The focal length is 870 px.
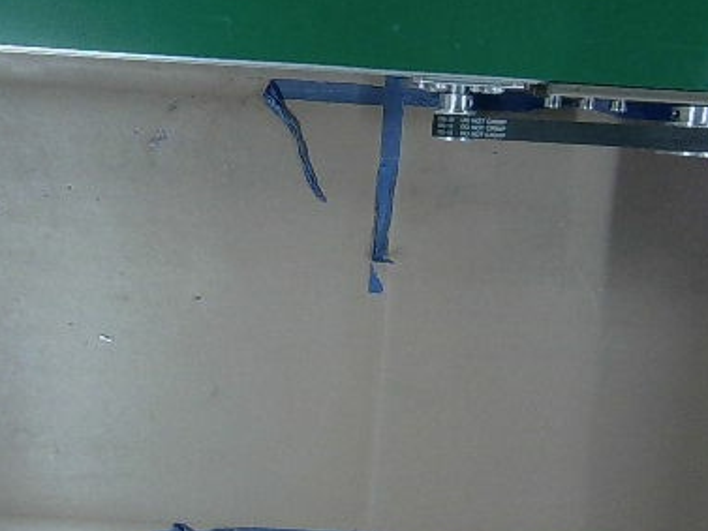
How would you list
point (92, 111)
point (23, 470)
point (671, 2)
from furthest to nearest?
point (23, 470), point (92, 111), point (671, 2)

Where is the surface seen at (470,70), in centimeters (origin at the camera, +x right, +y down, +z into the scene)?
(4.9, -8.3, 37.1)

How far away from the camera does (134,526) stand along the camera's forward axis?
47.2cm

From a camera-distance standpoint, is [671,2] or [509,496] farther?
[509,496]

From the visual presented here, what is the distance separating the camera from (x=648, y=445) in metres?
0.478

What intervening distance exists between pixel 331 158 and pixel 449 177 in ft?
0.201

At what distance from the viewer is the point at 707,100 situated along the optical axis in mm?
375

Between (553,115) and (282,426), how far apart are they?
0.695ft

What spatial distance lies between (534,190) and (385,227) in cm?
7.8

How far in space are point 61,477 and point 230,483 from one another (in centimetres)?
9.1

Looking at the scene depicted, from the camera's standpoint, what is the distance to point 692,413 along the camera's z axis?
47.6 centimetres

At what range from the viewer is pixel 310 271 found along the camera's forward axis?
454 millimetres

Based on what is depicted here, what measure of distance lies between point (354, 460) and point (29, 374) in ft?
0.585

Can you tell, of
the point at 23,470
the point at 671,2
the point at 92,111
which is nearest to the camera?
the point at 671,2

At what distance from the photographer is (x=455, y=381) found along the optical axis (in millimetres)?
467

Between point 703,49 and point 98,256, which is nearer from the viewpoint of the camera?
point 703,49

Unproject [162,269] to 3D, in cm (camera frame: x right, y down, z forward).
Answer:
(-9.9, 0.2, 45.0)

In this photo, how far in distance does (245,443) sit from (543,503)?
0.540ft

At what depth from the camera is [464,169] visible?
0.449m

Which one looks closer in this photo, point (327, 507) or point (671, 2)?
point (671, 2)

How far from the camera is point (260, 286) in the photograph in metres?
0.454

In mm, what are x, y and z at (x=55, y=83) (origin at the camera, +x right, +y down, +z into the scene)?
(-150, -92, 431)

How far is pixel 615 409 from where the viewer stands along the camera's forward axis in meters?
0.474
